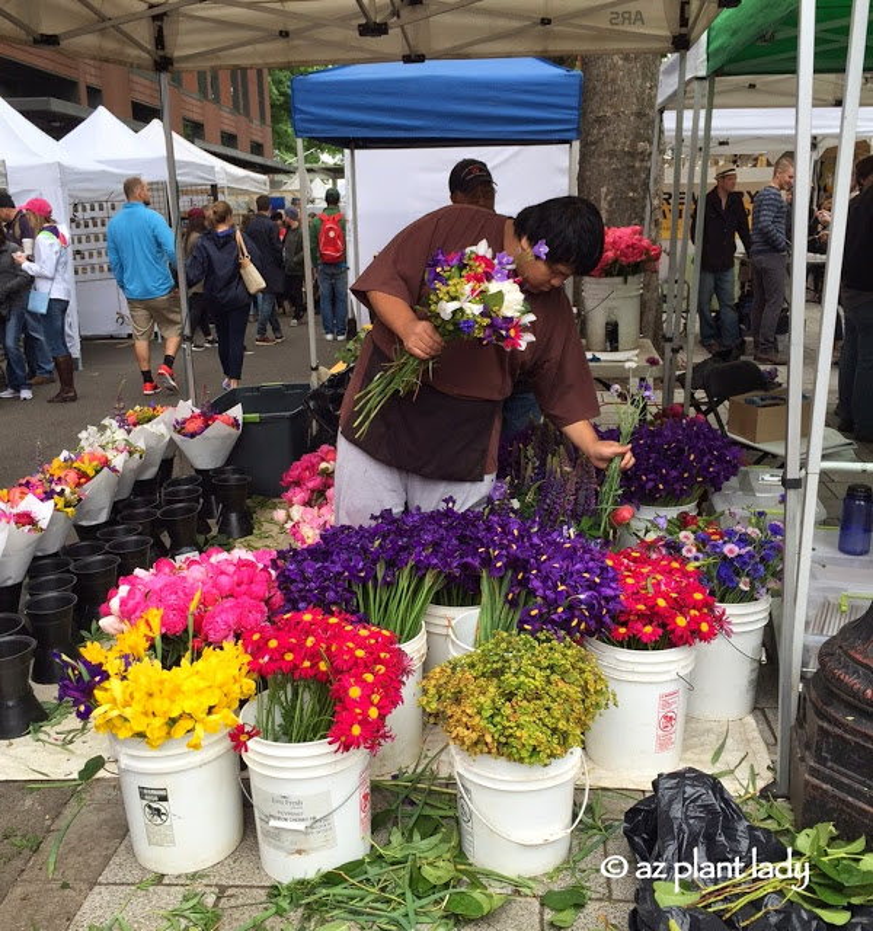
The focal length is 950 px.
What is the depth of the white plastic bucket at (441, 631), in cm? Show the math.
Edge pixels: (450, 606), (424, 671)
Physical span ≈ 23.2 cm
Apparent span = √((450 − 424)² + (671 − 606)²) = 70 px
Distance = focal length × physical span / apparent span = 950 × 23.2 / 70 = 314.9 cm
